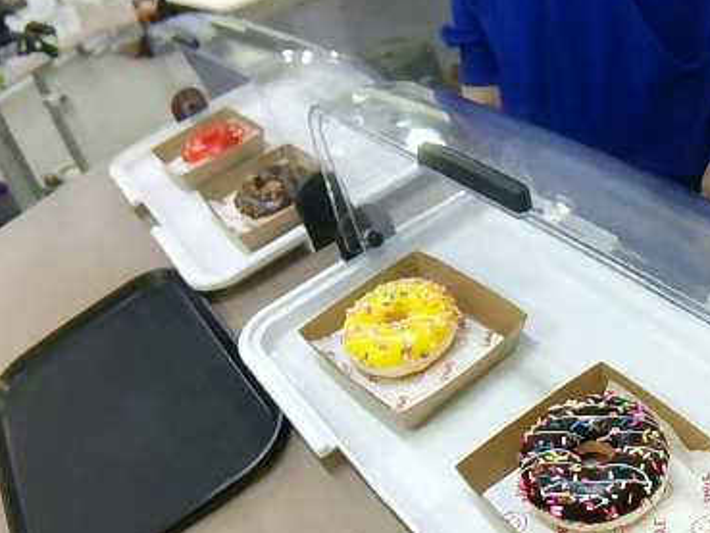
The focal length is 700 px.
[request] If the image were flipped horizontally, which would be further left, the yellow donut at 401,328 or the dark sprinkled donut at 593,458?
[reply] the dark sprinkled donut
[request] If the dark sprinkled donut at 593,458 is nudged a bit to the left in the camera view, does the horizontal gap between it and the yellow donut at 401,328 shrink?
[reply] yes
